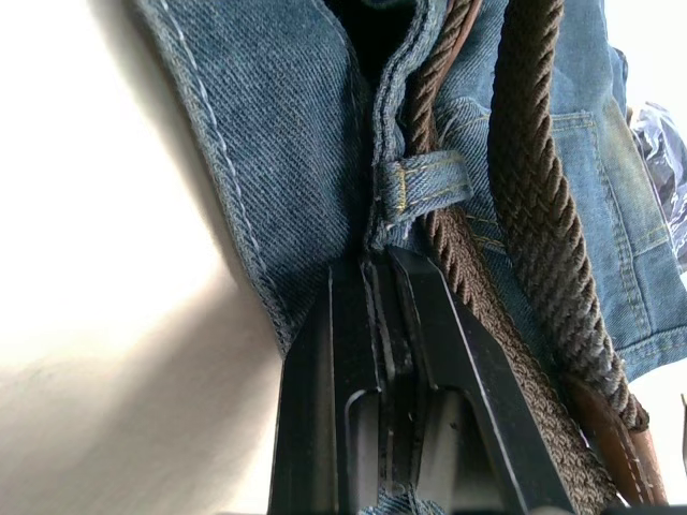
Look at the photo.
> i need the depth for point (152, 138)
0.079 m from the camera.
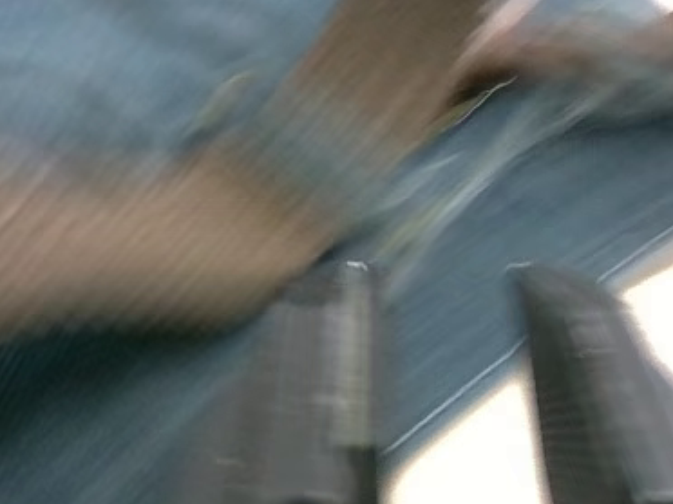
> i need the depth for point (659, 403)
0.065 m from the camera.
